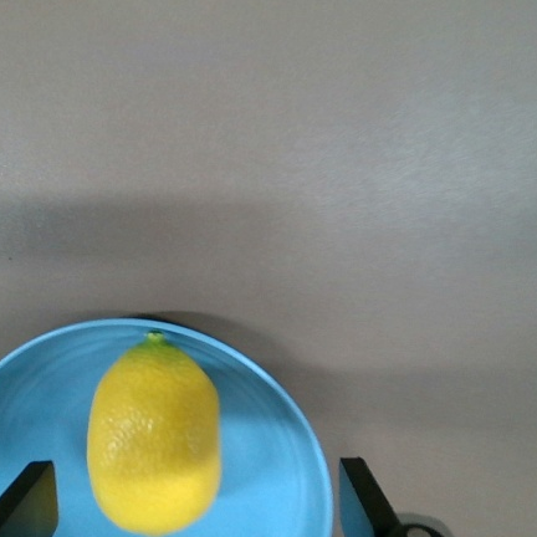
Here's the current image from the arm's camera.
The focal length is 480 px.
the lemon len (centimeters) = 9.0
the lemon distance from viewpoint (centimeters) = 19.8
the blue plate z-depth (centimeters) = 25.5
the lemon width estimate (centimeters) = 5.6
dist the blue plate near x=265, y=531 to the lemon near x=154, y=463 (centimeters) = 9.5
